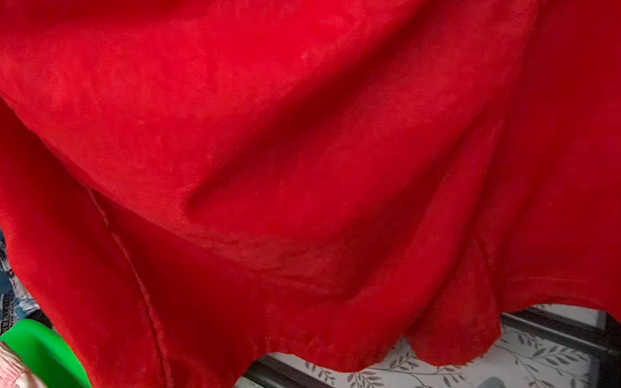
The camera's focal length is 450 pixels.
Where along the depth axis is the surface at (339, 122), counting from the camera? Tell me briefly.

The surface at (339, 122) sits about 23.1 centimeters away.

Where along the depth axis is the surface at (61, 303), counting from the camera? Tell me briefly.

The surface at (61, 303) sits about 22.9 centimeters away.

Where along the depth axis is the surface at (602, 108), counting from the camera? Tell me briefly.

The surface at (602, 108) sits about 29.6 centimeters away.

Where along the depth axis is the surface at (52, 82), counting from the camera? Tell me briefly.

The surface at (52, 82) sits about 17.4 centimeters away.

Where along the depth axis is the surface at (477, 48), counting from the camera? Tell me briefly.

The surface at (477, 48) sits about 23.6 centimeters away.

